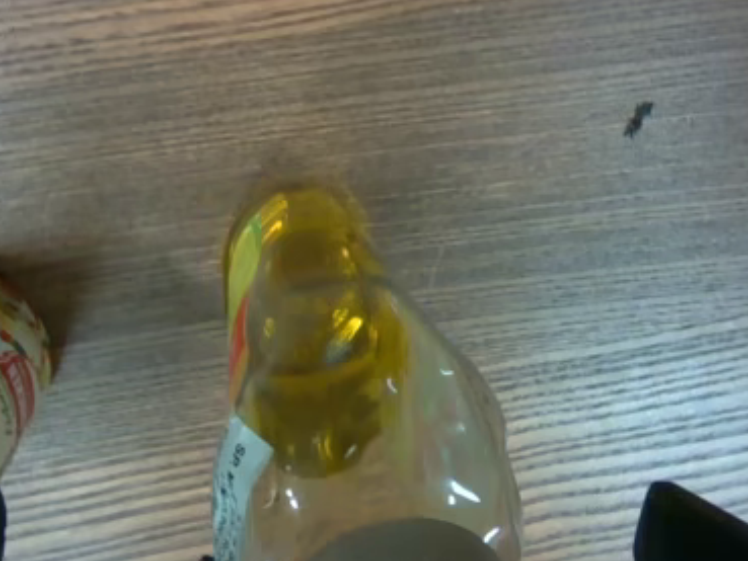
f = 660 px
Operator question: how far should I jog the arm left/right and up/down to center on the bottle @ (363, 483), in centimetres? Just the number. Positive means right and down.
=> [0.6, -1.5]
